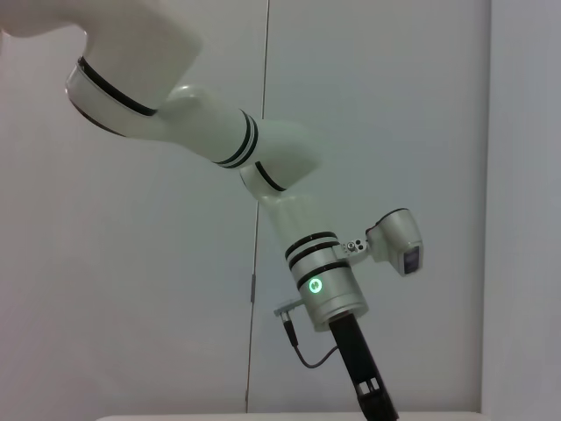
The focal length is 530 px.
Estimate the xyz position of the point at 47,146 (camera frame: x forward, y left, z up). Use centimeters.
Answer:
(77.9, 34.7, 9.4)

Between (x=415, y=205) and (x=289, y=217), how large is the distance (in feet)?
1.311

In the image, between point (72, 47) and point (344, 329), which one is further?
point (72, 47)

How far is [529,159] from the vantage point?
81.1 centimetres

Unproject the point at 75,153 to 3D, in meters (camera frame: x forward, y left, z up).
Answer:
(0.784, 0.309, 0.086)

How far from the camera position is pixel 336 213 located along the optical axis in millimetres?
846

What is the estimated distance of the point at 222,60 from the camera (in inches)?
32.30

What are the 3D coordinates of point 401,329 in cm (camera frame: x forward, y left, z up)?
(86.3, -18.7, -19.0)

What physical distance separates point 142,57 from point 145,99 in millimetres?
31

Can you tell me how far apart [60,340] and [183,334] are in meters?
0.174

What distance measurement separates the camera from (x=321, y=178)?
2.765ft

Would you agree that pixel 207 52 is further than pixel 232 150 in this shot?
Yes

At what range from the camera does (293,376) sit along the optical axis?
2.722ft

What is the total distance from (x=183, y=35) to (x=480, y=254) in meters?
0.683

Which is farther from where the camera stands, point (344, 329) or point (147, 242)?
point (147, 242)

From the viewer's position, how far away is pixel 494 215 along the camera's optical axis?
873 mm

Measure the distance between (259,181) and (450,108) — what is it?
18.92 inches

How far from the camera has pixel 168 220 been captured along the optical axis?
803 mm

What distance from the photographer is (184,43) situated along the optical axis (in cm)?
36.8

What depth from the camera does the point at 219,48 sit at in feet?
2.691

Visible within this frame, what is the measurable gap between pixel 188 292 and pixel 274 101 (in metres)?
0.324
